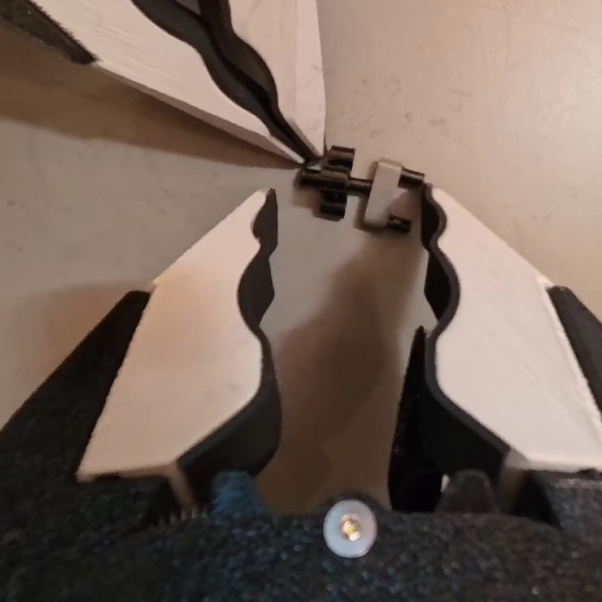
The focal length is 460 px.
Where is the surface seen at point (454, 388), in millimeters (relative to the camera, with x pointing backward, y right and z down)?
(-72, 25, 13)

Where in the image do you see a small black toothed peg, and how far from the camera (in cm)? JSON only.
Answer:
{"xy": [330, 179], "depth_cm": 14.5}

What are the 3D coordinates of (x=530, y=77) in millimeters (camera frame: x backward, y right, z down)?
(-134, 77, -75)

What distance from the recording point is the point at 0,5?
0.321ft

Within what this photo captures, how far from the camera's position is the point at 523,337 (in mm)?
78

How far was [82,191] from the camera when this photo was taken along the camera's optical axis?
16.5 cm

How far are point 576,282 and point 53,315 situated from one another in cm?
18.3

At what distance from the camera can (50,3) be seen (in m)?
0.098

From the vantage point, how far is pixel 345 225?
15.4cm

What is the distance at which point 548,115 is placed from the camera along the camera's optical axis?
0.135 metres

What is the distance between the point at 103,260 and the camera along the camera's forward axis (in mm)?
169

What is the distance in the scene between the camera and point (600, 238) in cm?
14.1

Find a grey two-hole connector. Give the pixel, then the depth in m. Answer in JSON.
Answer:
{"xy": [382, 187], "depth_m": 0.143}
